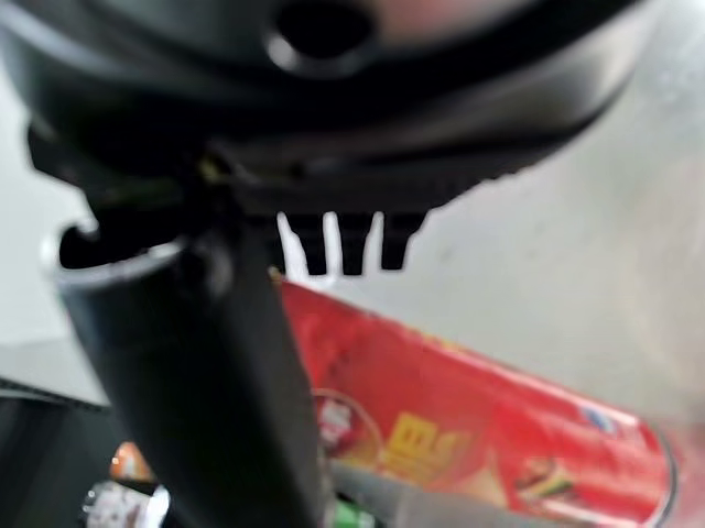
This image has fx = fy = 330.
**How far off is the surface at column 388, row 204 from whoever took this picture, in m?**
approximately 0.071 m

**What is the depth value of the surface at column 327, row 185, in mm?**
approximately 64 mm

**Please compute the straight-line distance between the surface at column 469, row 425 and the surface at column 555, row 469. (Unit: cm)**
approximately 4.2 cm

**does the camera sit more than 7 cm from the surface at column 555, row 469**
yes

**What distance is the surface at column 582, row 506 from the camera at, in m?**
approximately 0.140 m

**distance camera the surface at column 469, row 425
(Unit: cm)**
approximately 13.4 cm

